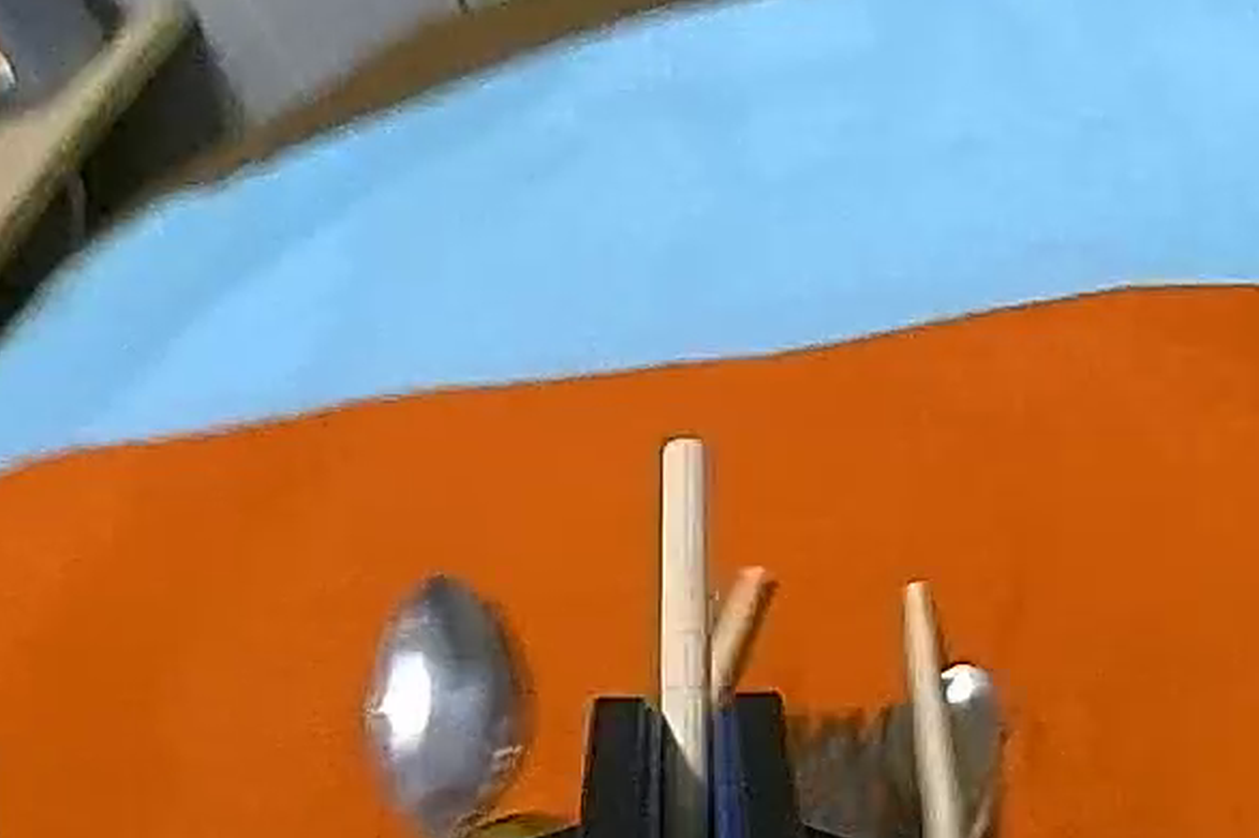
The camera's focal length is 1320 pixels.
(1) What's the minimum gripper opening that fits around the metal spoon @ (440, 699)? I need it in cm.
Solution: 4.0
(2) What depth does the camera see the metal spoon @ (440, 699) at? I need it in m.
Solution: 0.260
